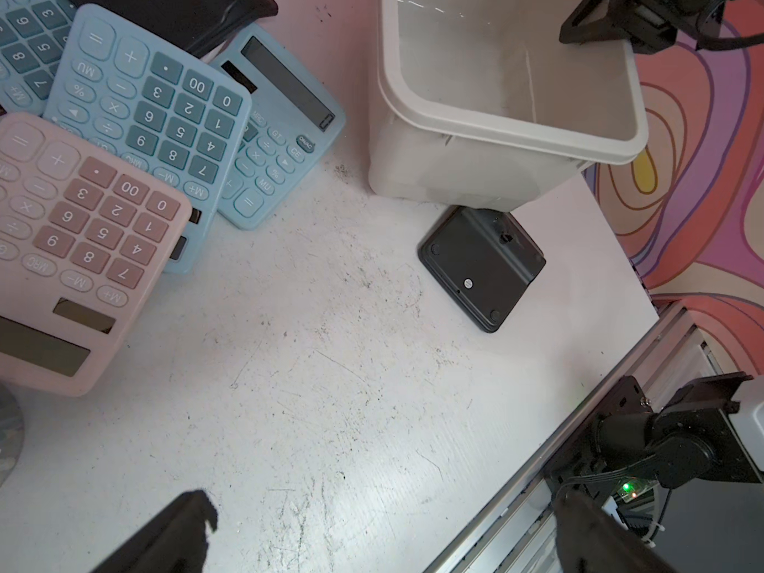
Q1. Dragging both straight at the camera, does the blue calculator at pixel (x=298, y=118) reach it after the pink calculator at pixel (x=14, y=290)? Format: JSON
A1. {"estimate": "yes"}

Q2. For the quickest grab of the pale-blue calculator at pixel (x=140, y=97), should the gripper parked at the right or left edge of the picture be used? Format: JSON
A2. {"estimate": "left"}

Q3. Ranked by vertical place in the image, with rank 1 nearest the top edge, which of the blue calculator at pixel (x=298, y=118) or the pink calculator at pixel (x=14, y=290) has the lower-numbered rank? Format: JSON
A3. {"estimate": "the blue calculator"}

Q4. To swap the places of the blue calculator at pixel (x=298, y=118) and the pale-blue calculator at pixel (x=140, y=97), which way in the image must the blue calculator at pixel (x=298, y=118) move, left or right? Format: JSON
A4. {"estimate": "left"}

Q5. If the pink calculator at pixel (x=14, y=290) were put where the blue calculator at pixel (x=298, y=118) is and the blue calculator at pixel (x=298, y=118) where the pink calculator at pixel (x=14, y=290) is, would the blue calculator at pixel (x=298, y=118) be moving away from the camera? Format: JSON
A5. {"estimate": "no"}

Q6. Is the x-value of the pink calculator at pixel (x=14, y=290) larger than that of the blue calculator at pixel (x=298, y=118) in the image? Format: JSON
A6. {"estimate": "no"}

